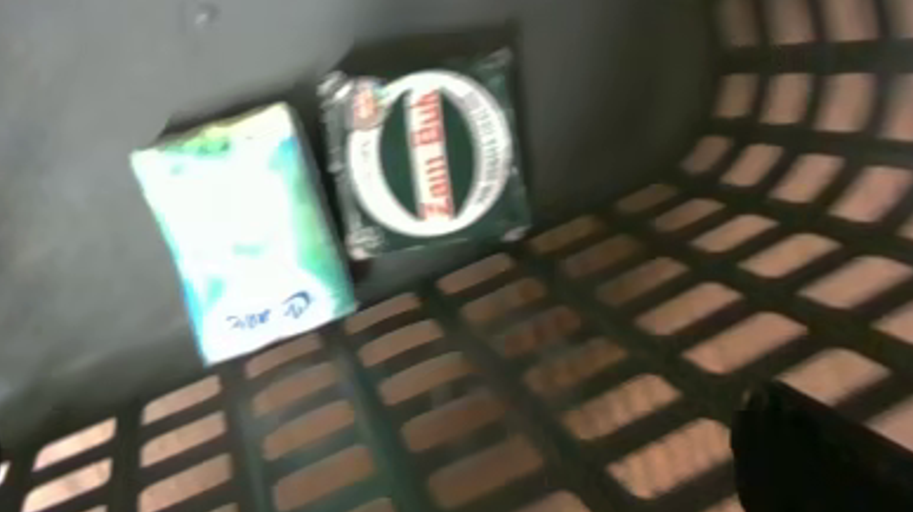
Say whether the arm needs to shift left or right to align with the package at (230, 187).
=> Left.
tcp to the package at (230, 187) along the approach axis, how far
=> 142 millimetres.
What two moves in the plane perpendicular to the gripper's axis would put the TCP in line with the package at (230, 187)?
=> Left by 40 millimetres, down by 43 millimetres.
